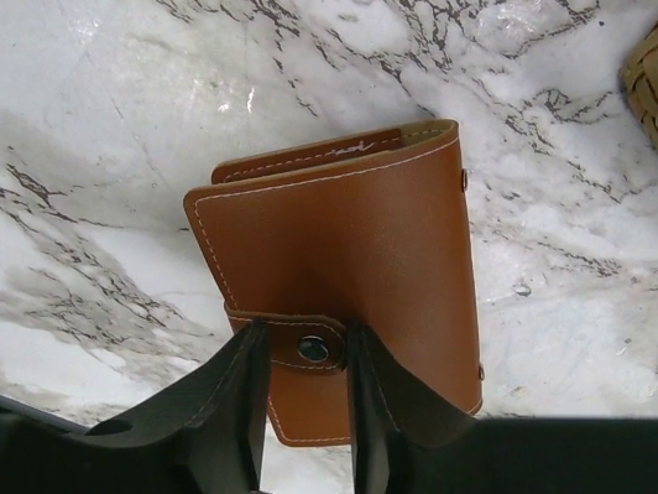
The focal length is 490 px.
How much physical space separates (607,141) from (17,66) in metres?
0.167

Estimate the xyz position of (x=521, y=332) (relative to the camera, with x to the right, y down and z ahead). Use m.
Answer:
(0.070, 0.031, 0.174)

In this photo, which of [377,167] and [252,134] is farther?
[252,134]

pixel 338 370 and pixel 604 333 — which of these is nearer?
pixel 338 370

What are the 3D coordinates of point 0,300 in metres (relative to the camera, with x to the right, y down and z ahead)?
(-0.119, 0.019, 0.173)

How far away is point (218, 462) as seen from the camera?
0.242ft

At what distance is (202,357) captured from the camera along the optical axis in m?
0.183

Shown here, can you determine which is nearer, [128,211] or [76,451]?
[76,451]

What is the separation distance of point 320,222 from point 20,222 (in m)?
0.104

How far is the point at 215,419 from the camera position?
77 mm

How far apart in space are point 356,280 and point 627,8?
98 mm

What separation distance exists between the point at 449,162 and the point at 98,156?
0.103 m

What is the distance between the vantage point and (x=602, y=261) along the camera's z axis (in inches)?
6.27

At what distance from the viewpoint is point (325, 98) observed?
13.7cm

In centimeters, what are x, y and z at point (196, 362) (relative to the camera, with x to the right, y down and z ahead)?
(-5.1, 4.4, 18.5)

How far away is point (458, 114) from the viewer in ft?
0.453

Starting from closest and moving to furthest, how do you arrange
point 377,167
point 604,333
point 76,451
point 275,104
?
point 76,451, point 377,167, point 275,104, point 604,333

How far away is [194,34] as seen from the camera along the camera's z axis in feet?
0.427

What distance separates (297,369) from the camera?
0.150 metres

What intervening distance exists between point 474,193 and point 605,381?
10.0 cm

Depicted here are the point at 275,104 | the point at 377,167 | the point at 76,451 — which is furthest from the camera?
the point at 275,104

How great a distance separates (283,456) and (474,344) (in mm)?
106

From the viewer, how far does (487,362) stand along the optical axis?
0.181 metres
